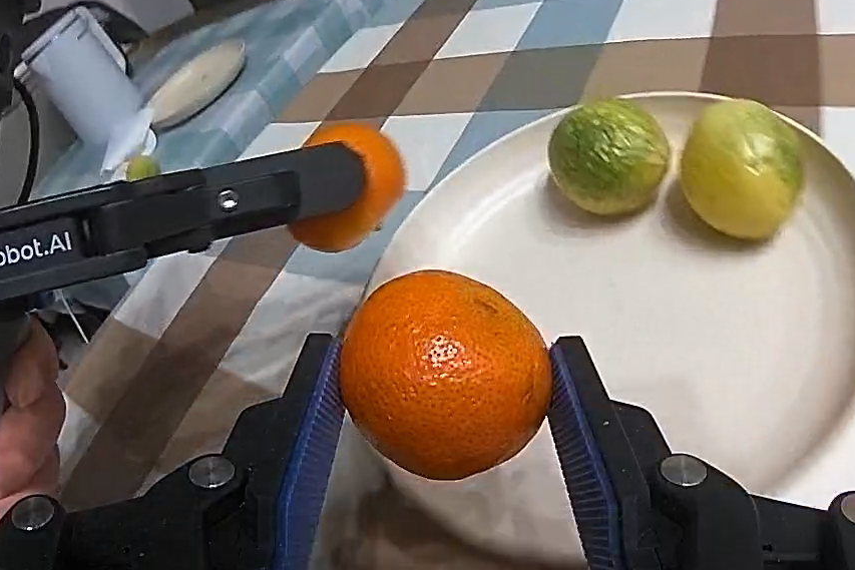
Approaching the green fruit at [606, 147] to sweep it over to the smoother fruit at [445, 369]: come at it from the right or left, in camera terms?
Right
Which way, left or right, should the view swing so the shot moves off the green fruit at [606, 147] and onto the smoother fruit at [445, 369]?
Left
